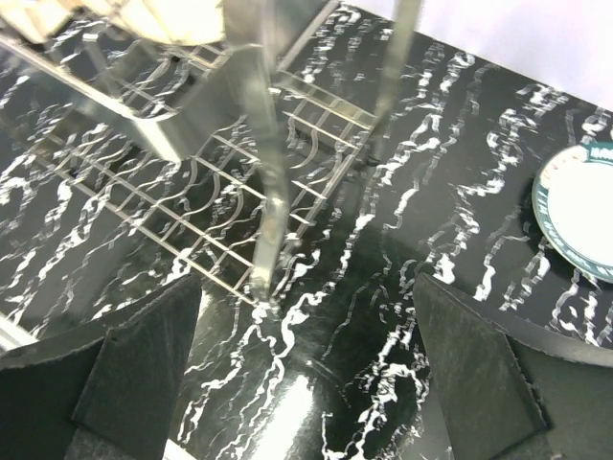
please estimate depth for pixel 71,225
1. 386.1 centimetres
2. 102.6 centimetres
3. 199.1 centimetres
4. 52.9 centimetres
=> 4.
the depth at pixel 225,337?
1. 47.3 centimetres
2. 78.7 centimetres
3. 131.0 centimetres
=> 1.
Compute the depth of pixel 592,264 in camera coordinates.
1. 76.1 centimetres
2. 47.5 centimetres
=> 2.
